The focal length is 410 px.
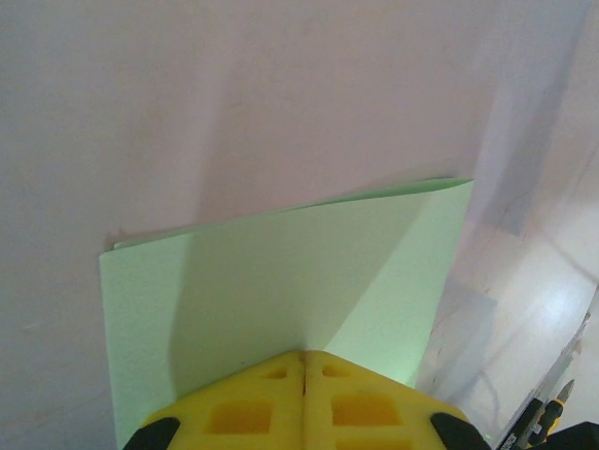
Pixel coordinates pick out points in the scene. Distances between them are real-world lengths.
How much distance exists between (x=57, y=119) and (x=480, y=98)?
0.347 feet

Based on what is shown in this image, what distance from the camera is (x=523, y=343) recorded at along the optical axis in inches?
11.77

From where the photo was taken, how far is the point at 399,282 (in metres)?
0.116

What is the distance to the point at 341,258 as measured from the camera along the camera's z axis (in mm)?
92

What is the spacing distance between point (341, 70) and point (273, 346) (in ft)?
0.186

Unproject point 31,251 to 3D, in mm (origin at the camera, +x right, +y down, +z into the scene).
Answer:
(-31, 3, 47)

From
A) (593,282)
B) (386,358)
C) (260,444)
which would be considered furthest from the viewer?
(593,282)

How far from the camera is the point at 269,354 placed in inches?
3.38

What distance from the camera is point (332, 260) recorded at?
0.090m

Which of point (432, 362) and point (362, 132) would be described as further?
point (432, 362)

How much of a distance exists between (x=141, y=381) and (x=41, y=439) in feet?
0.048

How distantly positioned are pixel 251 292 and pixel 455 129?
0.071 meters

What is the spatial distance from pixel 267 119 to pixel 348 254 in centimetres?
4.1

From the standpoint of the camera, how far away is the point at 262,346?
8.3cm

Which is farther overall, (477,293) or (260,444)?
(477,293)

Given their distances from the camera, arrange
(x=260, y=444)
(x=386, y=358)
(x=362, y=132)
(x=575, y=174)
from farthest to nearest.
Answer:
1. (x=575, y=174)
2. (x=386, y=358)
3. (x=362, y=132)
4. (x=260, y=444)

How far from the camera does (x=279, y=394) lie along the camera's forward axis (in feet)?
0.234

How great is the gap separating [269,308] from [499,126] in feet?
0.319

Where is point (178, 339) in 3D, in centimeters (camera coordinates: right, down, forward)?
(-2.0, 1.9, 6.7)

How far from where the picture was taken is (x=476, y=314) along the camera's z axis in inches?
7.23

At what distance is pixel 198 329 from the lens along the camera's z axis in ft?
0.227

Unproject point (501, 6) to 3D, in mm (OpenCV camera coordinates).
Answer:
(52, -57, 104)

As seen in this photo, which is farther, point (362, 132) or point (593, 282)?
point (593, 282)
